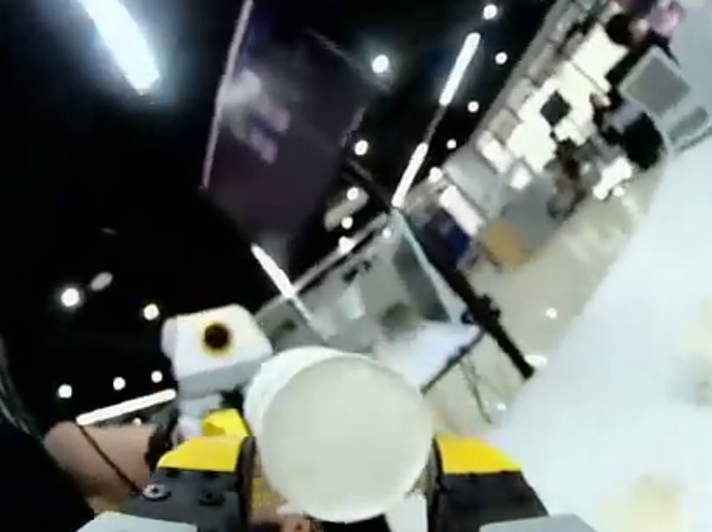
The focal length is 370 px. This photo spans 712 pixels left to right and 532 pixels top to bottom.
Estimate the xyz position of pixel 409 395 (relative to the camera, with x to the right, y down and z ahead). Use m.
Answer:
(0.017, 0.040, 0.109)

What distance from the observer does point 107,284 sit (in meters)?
3.374

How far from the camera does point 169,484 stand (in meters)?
0.071

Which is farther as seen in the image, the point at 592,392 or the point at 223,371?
the point at 592,392

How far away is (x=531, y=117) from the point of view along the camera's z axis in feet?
16.438

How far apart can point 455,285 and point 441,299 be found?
0.527 ft

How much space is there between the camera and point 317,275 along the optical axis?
6745 mm

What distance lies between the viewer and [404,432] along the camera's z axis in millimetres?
105

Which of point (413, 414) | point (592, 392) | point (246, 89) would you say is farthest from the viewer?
point (246, 89)

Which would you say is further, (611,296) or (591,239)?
(591,239)

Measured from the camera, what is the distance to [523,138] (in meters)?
5.195

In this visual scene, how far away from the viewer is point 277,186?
0.811 meters

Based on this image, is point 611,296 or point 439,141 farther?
point 439,141

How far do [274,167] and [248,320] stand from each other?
0.569 metres

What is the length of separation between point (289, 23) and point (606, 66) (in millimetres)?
5626

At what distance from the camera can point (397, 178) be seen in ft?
20.278

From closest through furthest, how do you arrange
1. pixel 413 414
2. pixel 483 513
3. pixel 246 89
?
pixel 483 513 → pixel 413 414 → pixel 246 89

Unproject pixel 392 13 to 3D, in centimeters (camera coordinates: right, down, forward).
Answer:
(40.3, -256.0, 309.6)

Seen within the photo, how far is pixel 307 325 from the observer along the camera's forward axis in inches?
261.60

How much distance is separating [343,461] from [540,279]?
4.598 meters

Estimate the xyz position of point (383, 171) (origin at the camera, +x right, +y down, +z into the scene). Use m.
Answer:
(0.457, -1.526, 5.818)

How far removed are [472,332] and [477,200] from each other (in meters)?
5.658

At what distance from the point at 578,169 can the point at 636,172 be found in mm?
1091
